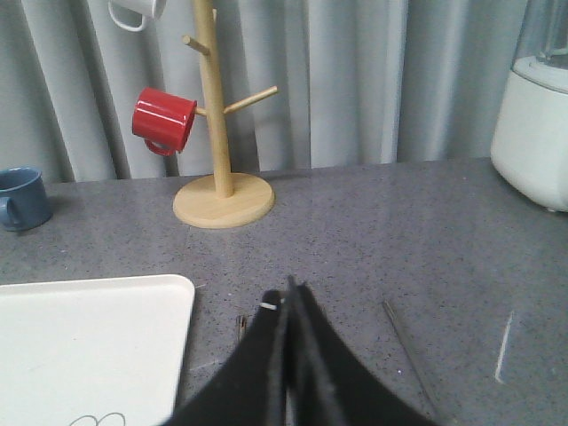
Operator: How should I move — left/right, up/down — so the gripper aims at the white plate at x=91, y=348? Roughly is fine.
Robot: left: 185 millimeters, down: 205 millimeters
Operator: What's the distance to the white plate at x=91, y=348 from the camera position? Roughly is fine.
Robot: 418 millimeters
